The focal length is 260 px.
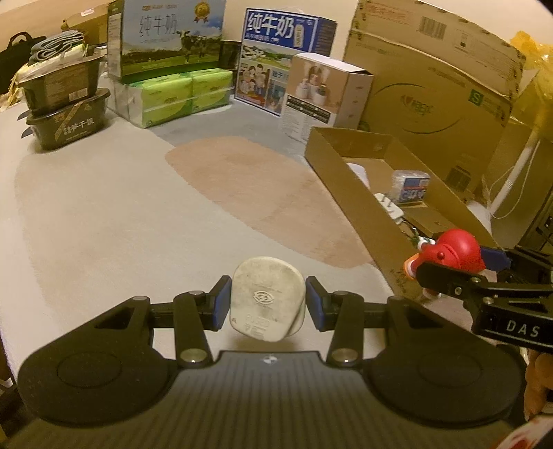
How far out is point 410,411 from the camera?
1.43 inches

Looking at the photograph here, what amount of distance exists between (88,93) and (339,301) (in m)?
0.578

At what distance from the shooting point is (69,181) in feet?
1.070

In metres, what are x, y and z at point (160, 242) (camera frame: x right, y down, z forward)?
(-0.126, 0.028, 0.280)

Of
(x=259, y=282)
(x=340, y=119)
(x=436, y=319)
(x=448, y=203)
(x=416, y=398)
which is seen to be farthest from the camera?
(x=340, y=119)

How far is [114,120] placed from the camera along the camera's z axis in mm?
497

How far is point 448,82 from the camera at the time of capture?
0.368 metres

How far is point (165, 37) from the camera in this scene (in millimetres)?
426

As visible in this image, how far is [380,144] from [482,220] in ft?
1.008

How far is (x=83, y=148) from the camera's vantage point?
0.399m

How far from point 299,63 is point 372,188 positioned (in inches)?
10.98

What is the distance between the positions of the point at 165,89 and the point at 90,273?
0.398m

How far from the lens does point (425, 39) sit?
35.5 centimetres

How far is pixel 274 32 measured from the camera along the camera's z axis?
1.637 ft

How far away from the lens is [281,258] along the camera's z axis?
295 mm

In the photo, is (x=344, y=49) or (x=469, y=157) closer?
(x=469, y=157)

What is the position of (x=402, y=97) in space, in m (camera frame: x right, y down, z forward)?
(0.283, -0.257, 0.451)

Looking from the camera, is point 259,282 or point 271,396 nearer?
point 271,396

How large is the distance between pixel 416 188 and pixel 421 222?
0.079m

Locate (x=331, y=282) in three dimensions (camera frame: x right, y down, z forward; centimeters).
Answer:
(7.0, 7.2, 28.0)

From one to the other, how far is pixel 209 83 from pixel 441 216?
0.567m

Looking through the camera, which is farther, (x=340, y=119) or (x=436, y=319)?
(x=340, y=119)

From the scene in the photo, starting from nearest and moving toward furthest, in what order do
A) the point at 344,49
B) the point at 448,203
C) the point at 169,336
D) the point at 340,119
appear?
the point at 169,336 → the point at 448,203 → the point at 340,119 → the point at 344,49
